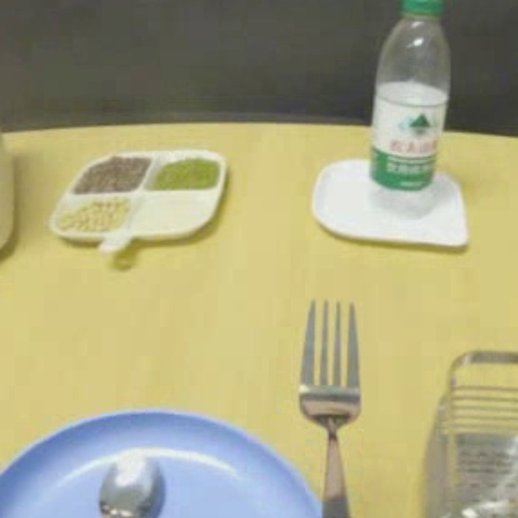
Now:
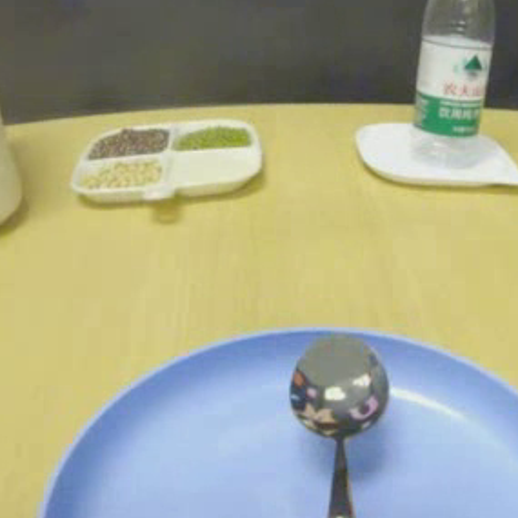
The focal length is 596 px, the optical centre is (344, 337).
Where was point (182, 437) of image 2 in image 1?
[74, 483]
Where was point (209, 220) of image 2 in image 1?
[163, 266]
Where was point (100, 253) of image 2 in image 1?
[63, 296]
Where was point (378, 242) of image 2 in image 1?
[294, 305]
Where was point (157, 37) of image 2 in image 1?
[163, 49]
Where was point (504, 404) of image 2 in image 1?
[304, 500]
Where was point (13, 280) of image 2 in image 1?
out of view
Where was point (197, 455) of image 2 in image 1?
[80, 499]
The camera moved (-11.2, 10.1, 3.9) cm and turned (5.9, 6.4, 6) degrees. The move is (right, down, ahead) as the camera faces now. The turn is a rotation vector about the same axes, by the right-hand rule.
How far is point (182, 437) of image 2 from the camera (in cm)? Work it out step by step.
In image 1: (74, 483)
Lens distortion: too large to triangulate
Depth ≈ 25.0 cm
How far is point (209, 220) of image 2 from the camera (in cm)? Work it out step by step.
In image 1: (163, 266)
Lens distortion: too large to triangulate
Depth ≈ 42.4 cm
